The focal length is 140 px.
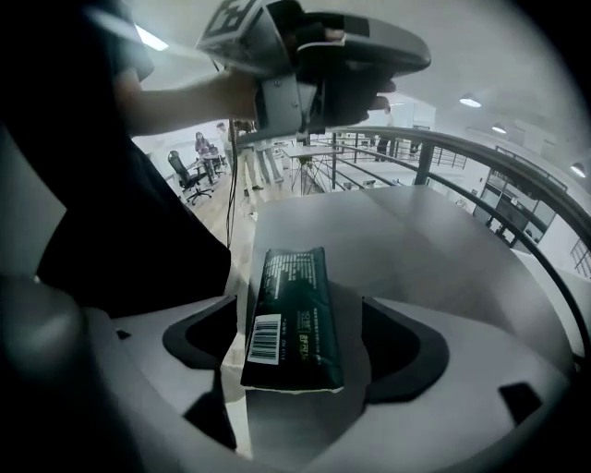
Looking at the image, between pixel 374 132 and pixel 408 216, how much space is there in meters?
1.012

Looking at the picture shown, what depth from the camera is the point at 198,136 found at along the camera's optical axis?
10.985ft

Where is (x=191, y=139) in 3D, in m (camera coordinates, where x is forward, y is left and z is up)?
(3.334, 3.330, 2.903)

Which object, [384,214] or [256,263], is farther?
[384,214]

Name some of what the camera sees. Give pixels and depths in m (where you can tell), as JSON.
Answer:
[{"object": "packet", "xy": [288, 277]}, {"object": "bench", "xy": [388, 230], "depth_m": 0.341}, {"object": "railing", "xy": [498, 166]}]

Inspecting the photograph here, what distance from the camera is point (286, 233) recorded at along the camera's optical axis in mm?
379

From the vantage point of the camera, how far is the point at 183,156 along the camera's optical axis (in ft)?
11.471

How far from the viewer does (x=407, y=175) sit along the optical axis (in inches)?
140.78

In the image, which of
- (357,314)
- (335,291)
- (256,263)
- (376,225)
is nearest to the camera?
(357,314)

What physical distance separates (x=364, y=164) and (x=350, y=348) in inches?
185.14

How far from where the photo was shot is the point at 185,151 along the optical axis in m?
3.427

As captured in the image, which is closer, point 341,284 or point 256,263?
point 341,284

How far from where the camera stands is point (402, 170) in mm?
3543

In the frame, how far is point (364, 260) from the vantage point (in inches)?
11.00

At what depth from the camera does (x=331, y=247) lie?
12.66 inches

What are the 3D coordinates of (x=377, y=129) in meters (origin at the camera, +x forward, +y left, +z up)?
(0.899, -0.655, 0.830)

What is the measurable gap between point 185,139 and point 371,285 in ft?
18.477

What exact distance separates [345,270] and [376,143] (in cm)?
579.7
